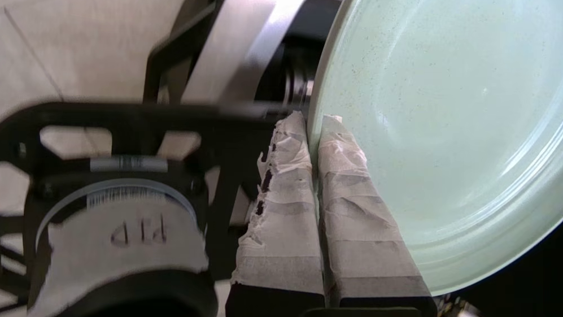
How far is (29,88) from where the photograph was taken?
0.608 metres

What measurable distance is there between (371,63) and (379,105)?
0.076ft

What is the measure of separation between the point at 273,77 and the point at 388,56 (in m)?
0.388

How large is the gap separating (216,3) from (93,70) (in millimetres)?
318

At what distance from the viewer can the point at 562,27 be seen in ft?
0.620

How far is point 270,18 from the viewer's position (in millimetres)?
440

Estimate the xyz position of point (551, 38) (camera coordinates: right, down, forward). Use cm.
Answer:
(14.4, -6.4, 19.3)

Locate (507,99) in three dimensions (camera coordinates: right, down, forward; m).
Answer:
(0.129, -0.034, 0.207)

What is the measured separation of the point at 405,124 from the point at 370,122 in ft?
0.081

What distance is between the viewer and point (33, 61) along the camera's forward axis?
588 millimetres

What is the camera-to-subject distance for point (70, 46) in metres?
0.596

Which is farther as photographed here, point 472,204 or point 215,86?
point 215,86

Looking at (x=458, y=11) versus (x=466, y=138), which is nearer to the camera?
(x=458, y=11)

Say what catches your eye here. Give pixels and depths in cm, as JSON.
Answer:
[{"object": "plate", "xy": [478, 99], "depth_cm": 19.9}]

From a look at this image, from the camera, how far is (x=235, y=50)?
17.70 inches

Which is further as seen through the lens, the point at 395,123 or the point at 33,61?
the point at 33,61

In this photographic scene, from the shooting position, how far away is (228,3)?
16.93 inches

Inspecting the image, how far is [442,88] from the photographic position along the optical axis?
0.187 m
